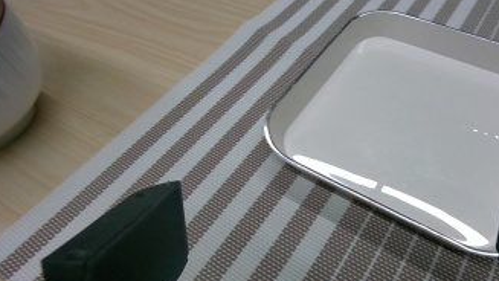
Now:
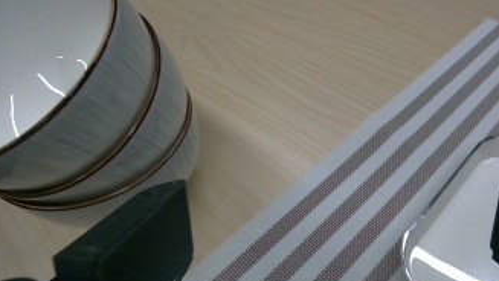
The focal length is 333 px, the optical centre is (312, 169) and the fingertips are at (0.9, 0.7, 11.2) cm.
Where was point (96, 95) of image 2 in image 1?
out of view
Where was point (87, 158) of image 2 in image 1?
out of view
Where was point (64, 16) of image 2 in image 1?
out of view
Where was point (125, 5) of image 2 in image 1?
out of view
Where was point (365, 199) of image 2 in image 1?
[240, 95]
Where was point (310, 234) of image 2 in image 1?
[182, 137]
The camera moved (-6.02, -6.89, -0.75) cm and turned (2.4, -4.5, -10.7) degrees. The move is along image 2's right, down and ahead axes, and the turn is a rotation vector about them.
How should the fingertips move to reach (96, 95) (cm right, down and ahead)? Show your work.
Match in image 1: out of view, so can't triangulate
Estimated depth ≈ 13.4 cm
Right of the camera = (x - centre x) · depth / focal length = (96 - 312) · 13.4 / 333 = -8.7 cm
Down from the camera = (y - centre y) · depth / focal length = (95 - 169) · 13.4 / 333 = -3.0 cm
From the fingertips = (right, down, depth) - fingertips = (-8.7, -3.0, 13.4) - (0.9, 0.7, 11.2) = (-9.6, -3.7, 2.2) cm
Between the fingers? no
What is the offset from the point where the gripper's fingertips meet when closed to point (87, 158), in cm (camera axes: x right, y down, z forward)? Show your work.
Match in image 1: out of view, so can't triangulate
Estimated depth ≈ 14.5 cm
Right of the camera = (x - centre x) · depth / focal length = (87 - 312) · 14.5 / 333 = -9.8 cm
Down from the camera = (y - centre y) · depth / focal length = (158 - 169) · 14.5 / 333 = -0.5 cm
From the fingertips = (right, down, depth) - fingertips = (-9.8, -0.5, 14.5) - (0.9, 0.7, 11.2) = (-10.7, -1.2, 3.3) cm
Between the fingers? no
